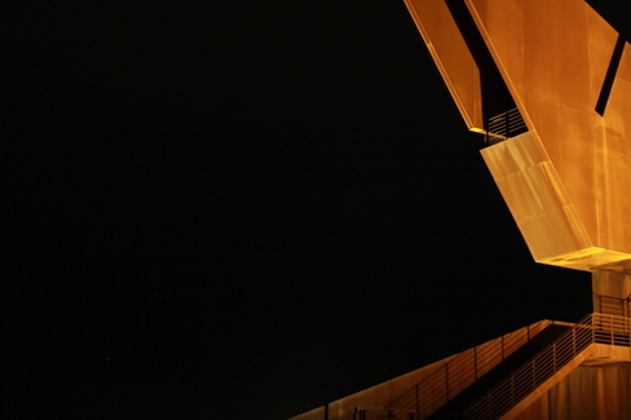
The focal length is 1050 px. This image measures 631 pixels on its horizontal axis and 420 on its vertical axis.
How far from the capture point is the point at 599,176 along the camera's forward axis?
24903 mm

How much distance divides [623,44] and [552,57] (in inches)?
131

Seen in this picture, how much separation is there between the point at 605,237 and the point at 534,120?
137 inches

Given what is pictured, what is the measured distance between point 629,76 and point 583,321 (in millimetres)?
6460

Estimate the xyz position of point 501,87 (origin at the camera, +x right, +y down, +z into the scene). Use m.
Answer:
(4.59, -3.05, 25.71)

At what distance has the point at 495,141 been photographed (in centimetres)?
2543

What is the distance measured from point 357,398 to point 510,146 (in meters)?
6.77

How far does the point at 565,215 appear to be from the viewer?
2406 cm

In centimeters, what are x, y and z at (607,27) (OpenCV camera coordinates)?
(750, -471, 2637)

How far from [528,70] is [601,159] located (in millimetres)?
3162

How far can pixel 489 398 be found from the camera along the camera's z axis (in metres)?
23.9

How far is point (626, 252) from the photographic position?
2513 cm

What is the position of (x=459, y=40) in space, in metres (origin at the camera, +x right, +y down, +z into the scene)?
(3.56, -4.20, 25.74)

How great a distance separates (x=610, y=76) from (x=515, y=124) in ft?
11.6

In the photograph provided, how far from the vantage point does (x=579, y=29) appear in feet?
83.7

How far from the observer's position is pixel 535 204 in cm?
2451

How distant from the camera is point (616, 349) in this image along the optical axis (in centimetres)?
2462

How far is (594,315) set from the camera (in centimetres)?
2513
